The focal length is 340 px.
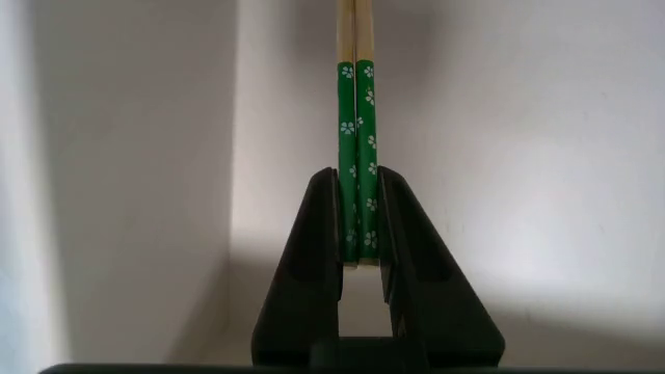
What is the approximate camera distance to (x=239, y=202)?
0.240 metres

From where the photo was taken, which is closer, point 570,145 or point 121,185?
point 121,185

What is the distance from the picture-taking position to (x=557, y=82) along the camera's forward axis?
0.180 meters

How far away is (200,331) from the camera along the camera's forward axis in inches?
8.61

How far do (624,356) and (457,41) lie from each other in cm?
22.9

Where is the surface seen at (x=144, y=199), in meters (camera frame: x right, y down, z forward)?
(-0.083, 0.006, 0.151)

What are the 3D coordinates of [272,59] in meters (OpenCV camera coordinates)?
(-0.035, -0.077, 0.204)

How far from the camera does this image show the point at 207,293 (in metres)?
0.225

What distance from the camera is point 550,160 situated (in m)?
0.191

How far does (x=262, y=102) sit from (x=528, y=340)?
0.238 meters

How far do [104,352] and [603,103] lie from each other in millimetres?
268

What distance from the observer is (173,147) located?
0.545ft

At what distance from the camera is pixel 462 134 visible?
0.646 feet

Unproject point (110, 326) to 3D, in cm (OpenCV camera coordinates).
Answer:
(-9.2, 5.9, 14.1)

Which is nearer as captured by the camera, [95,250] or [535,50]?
[95,250]

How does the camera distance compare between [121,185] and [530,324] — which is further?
[530,324]

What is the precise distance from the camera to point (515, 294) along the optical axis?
8.59 inches

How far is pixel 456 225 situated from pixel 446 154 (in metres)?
0.046

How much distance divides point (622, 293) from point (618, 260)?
2.3 cm

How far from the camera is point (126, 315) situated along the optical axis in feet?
0.494

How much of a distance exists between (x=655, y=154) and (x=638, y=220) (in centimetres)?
3.8
